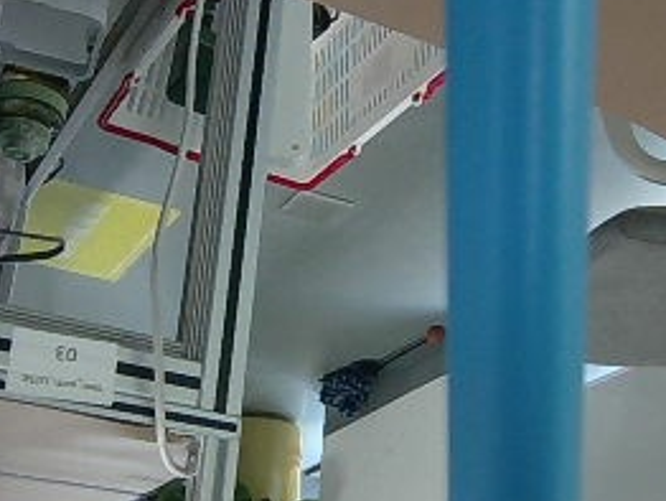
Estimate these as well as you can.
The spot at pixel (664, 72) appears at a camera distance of 38 centimetres.
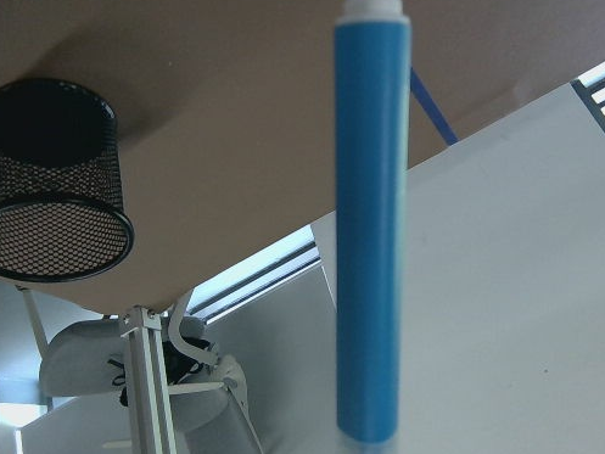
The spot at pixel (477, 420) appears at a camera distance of 148 centimetres.
